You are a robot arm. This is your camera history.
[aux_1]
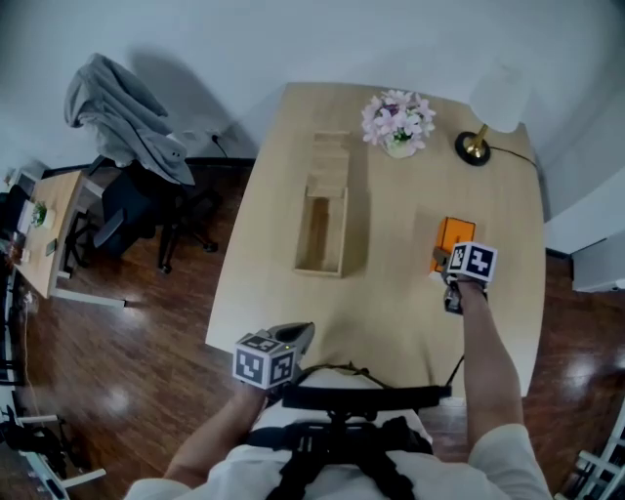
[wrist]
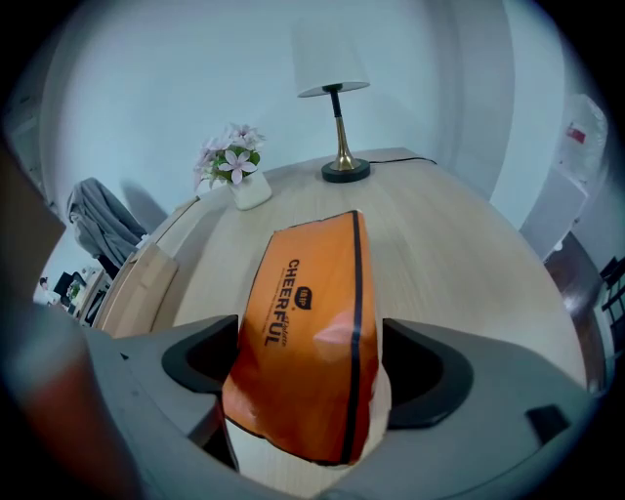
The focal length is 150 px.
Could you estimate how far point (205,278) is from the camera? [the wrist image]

22.2 cm

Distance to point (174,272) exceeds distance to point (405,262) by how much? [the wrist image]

9.3 cm

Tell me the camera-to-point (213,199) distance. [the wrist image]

52.3 cm

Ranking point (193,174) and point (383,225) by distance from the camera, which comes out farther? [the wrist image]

point (193,174)

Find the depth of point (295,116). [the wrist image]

43.1 cm

